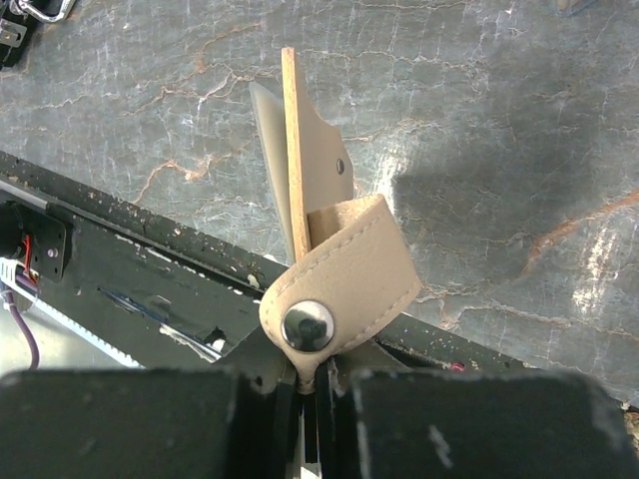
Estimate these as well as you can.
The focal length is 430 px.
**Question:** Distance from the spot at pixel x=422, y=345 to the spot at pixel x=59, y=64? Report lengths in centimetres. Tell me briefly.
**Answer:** I get 46 cm.

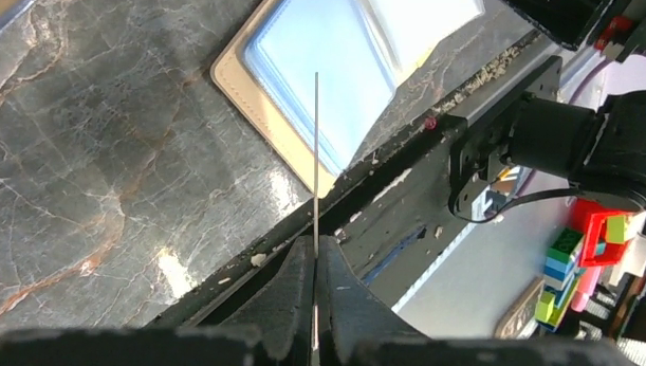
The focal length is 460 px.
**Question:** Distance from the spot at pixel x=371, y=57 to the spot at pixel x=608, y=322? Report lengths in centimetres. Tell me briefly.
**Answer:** I get 371 cm.

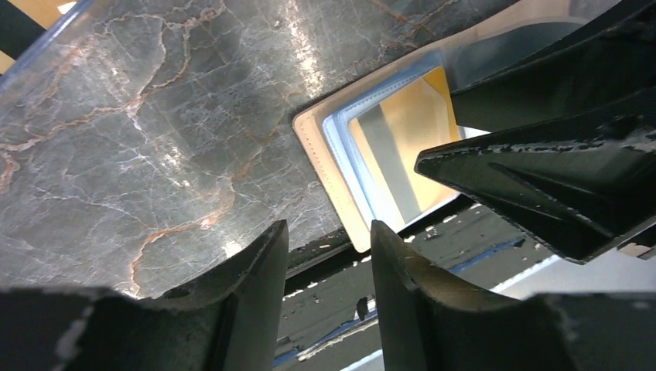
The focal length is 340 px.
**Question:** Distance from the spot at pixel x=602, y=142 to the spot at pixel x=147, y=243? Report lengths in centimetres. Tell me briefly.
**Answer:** I get 19 cm.

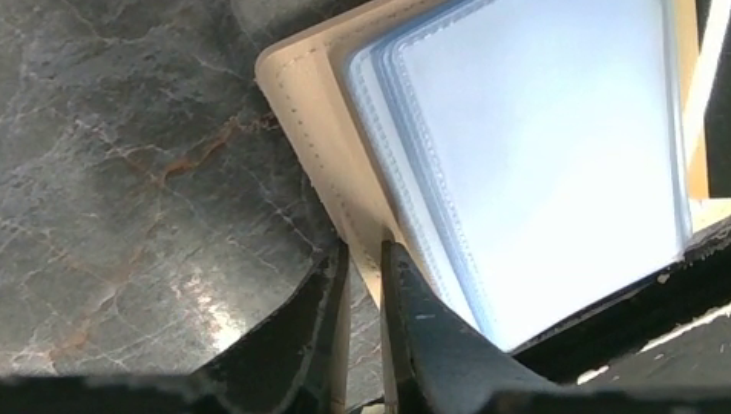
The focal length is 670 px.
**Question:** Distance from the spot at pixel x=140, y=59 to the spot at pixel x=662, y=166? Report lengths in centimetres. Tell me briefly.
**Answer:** I get 12 cm.

